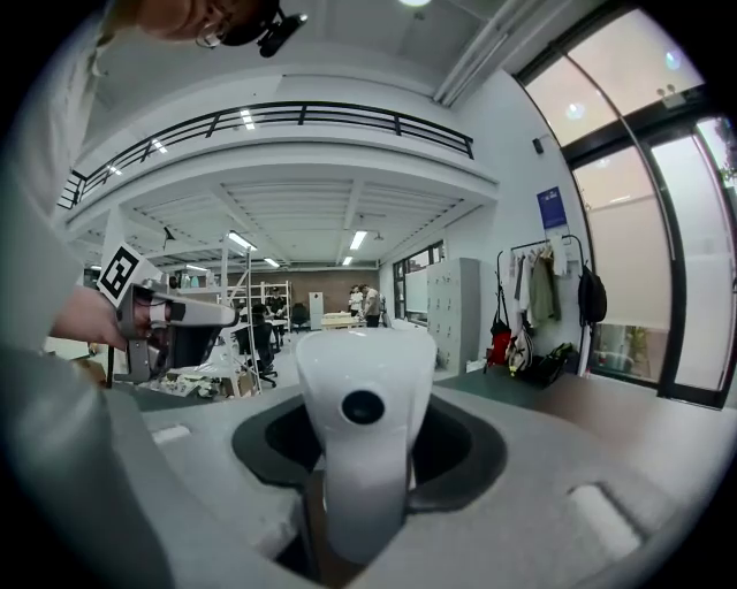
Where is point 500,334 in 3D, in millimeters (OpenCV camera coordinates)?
(1585, 458, 1811)

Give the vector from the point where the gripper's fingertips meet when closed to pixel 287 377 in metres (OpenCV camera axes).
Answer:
(-1.320, 1.262, 2.417)

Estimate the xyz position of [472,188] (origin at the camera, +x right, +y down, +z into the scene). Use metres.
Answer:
(1.323, -1.396, 1.844)

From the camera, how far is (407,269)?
516.9cm

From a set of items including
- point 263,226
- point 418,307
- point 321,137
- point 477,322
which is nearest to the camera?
point 321,137

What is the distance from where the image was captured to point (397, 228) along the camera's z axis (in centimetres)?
381.0

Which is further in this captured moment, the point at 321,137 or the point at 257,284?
the point at 257,284

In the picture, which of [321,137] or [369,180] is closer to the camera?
[321,137]

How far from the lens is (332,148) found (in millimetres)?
1435

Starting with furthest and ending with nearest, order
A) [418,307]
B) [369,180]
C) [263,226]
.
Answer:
[418,307] → [263,226] → [369,180]

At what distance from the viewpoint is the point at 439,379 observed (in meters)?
2.479

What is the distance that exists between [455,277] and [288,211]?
2.986 metres

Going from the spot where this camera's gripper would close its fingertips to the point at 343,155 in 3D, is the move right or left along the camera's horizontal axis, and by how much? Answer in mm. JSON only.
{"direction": "left", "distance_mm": 252}

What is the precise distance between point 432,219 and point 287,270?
4.476 m

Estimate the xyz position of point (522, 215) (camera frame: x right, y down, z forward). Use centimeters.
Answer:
(190.5, -101.2, 165.6)

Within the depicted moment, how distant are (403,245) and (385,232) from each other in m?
0.944

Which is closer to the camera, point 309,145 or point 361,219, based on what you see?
point 309,145

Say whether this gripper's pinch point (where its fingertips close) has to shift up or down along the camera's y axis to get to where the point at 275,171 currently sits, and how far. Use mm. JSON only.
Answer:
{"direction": "up", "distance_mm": 1315}

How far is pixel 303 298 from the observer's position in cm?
535.0

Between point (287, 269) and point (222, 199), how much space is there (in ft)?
11.838

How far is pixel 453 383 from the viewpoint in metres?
1.671

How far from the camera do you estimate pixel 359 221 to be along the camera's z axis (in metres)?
3.374

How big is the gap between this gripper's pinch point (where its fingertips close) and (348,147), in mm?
2101

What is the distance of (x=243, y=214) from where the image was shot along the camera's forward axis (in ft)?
8.194

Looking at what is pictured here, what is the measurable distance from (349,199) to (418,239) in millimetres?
2205

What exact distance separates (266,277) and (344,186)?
4268 millimetres

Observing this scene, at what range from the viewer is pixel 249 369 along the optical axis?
173.7cm
